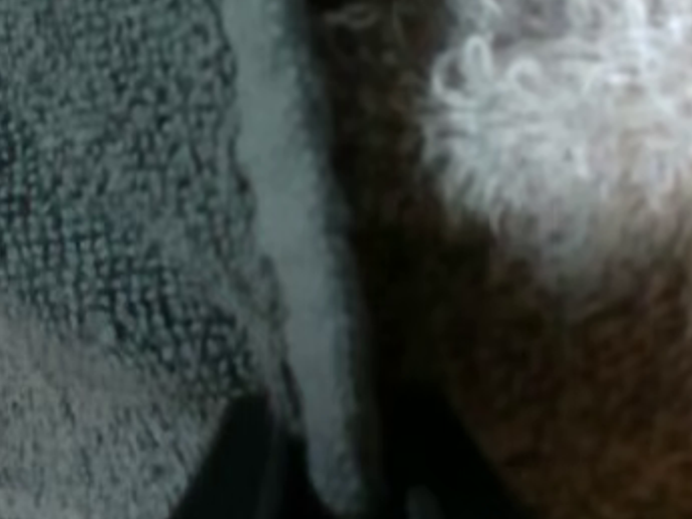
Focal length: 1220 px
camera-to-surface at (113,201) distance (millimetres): 129
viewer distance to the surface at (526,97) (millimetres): 104
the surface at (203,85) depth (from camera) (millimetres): 117
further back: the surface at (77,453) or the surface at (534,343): surface at (77,453)
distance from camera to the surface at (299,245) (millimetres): 106
